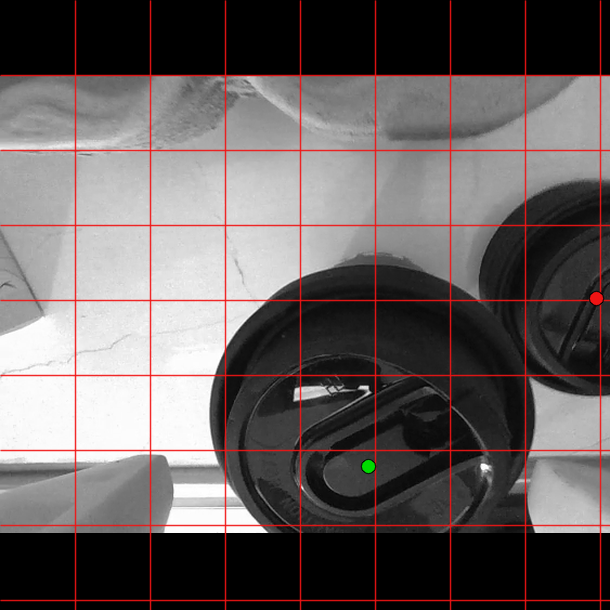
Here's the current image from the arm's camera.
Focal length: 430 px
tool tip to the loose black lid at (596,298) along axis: 8 cm
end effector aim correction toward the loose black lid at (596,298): Right by 9 cm / up by 1 cm
